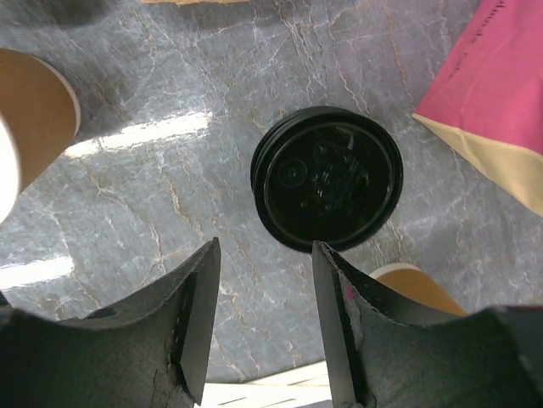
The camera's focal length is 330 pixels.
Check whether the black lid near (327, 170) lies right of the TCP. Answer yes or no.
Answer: yes
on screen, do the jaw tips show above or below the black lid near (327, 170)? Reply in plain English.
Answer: The jaw tips appear below the black lid near (327, 170) in the picture.
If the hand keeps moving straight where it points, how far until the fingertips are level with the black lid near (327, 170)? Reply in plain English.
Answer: It's 7.1 cm.
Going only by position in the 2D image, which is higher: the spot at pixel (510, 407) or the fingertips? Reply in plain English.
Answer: The fingertips are higher in the 2D image.
